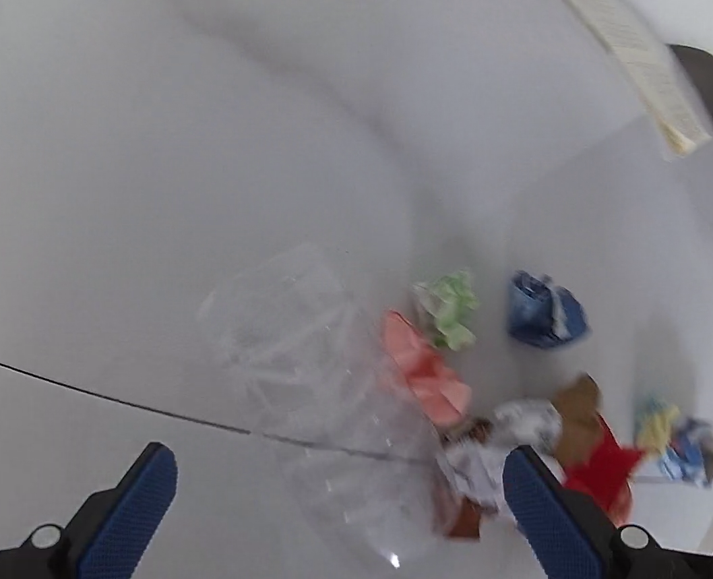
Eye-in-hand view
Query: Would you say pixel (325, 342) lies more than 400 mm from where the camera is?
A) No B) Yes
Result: A
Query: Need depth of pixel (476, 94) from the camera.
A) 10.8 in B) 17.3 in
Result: A
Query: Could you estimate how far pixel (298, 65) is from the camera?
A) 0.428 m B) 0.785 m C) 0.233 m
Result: C
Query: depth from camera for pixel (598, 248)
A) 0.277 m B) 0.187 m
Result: A
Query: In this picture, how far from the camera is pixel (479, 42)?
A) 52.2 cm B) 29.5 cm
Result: B
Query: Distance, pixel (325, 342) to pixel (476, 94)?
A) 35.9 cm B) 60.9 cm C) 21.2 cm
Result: C
